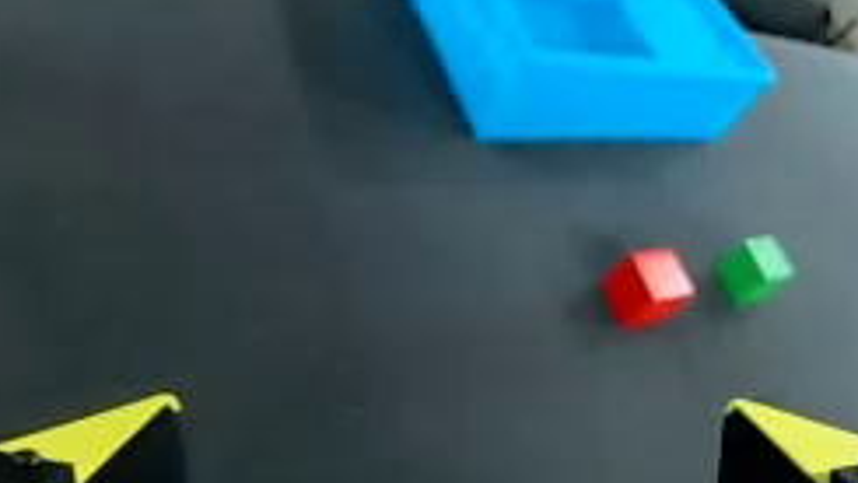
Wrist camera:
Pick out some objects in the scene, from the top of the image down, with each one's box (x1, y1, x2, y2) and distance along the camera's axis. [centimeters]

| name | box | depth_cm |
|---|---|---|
| green cube | [721, 234, 795, 308] | 41.2 |
| red cube | [606, 248, 693, 329] | 36.3 |

